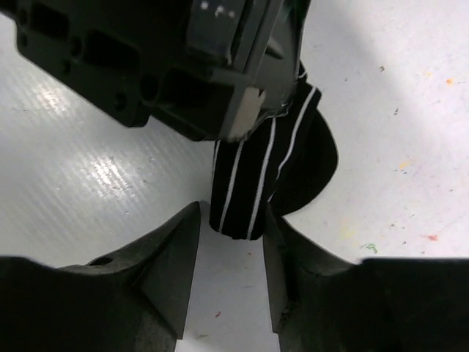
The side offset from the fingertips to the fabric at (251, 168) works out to 0.011 m right.
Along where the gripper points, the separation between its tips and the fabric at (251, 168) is 0.010 m.
